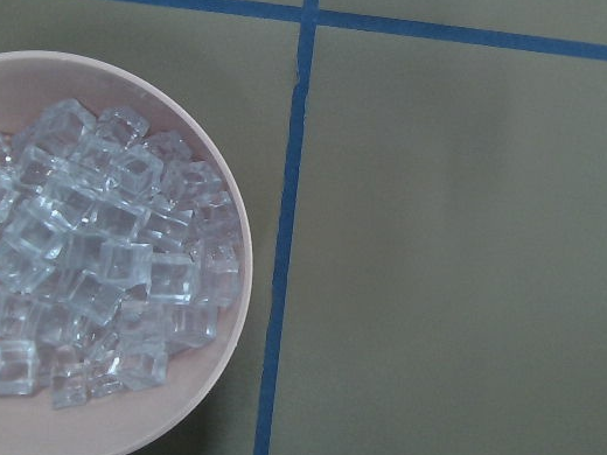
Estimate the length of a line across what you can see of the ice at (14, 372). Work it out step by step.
Real size ≈ 3.1 cm
Edge pixels: (14, 340), (14, 394)
Apparent size = 394 - 340 = 54 px
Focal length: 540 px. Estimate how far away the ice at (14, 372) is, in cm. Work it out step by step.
Distance from the camera = focal length * real size / apparent size = 540 * 3.1 / 54 = 31.0 cm
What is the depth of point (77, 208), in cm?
29.7
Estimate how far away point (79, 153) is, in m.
0.299
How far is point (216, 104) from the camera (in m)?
0.355
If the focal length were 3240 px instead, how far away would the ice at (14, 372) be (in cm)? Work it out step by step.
Distance from the camera = focal length * real size / apparent size = 3240 * 3.1 / 54 = 186.0 cm
